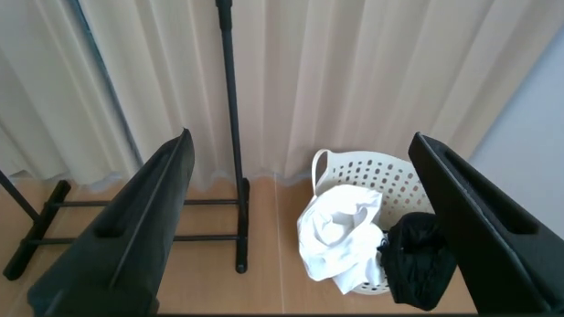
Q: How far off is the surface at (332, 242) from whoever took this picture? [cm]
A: 77
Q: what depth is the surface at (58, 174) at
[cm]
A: 124
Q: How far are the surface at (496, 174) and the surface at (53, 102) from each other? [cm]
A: 161
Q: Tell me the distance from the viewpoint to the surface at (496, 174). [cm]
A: 114
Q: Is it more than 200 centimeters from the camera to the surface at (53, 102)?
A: no
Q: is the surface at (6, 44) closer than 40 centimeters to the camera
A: no
